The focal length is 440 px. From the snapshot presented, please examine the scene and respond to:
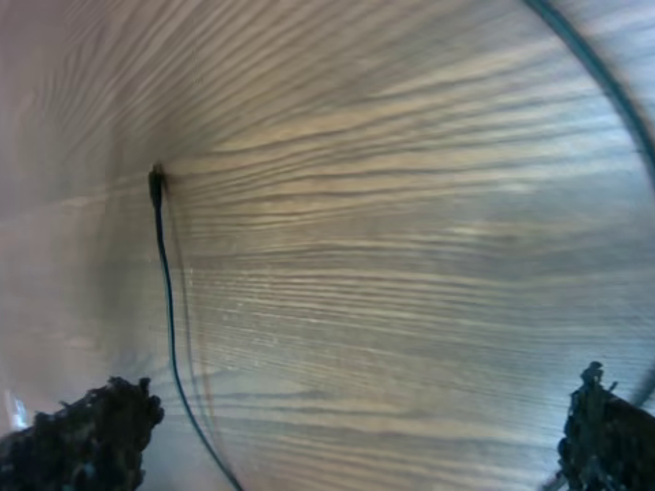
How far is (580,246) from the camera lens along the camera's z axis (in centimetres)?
16.1

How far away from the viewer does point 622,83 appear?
0.142 metres

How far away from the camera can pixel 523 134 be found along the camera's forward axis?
167mm

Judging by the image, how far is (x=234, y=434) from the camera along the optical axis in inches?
14.40

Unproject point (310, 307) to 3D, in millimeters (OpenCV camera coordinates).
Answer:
(-10, 38, 272)

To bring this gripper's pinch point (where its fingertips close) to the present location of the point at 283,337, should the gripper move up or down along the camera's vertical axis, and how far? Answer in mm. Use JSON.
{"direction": "down", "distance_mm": 26}

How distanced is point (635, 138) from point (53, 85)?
0.502 metres

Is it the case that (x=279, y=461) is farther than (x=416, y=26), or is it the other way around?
(x=279, y=461)

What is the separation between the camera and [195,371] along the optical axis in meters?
0.385

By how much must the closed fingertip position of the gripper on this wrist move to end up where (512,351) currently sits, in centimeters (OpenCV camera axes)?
(7.4, 1.2, 9.4)

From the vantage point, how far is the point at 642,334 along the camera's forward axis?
0.153m

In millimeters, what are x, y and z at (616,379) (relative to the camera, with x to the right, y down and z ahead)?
(112, 52, 163)

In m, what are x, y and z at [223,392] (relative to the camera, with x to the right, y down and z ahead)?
(-0.083, 0.118, 0.363)

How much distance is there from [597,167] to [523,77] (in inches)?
1.73

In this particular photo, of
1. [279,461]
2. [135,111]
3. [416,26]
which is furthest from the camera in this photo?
[135,111]

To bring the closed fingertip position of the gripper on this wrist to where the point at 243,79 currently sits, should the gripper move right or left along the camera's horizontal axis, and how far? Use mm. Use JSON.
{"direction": "left", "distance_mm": 57}

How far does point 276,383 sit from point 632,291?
9.05 inches

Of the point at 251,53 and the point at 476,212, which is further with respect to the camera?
the point at 251,53

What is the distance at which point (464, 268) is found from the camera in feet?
0.643

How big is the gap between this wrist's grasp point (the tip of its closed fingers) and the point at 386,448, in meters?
0.180

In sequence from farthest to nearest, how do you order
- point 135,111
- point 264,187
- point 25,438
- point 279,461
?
point 135,111
point 279,461
point 264,187
point 25,438

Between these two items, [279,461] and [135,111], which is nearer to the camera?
[279,461]

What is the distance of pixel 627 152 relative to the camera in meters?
0.145

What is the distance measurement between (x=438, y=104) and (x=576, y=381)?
12.9 cm

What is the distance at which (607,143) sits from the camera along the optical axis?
14.8cm

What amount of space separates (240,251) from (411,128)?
6.08 inches

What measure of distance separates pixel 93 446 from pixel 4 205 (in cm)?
71.7
